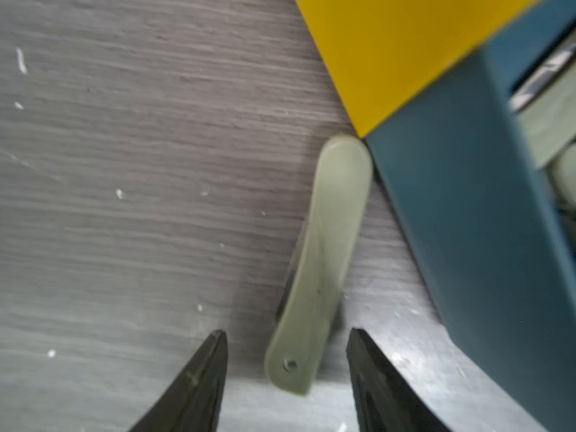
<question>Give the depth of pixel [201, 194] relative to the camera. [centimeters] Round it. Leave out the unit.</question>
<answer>10</answer>
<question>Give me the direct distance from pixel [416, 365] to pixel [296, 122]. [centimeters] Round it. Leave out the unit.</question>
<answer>11</answer>
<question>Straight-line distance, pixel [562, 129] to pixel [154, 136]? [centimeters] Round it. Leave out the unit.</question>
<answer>16</answer>
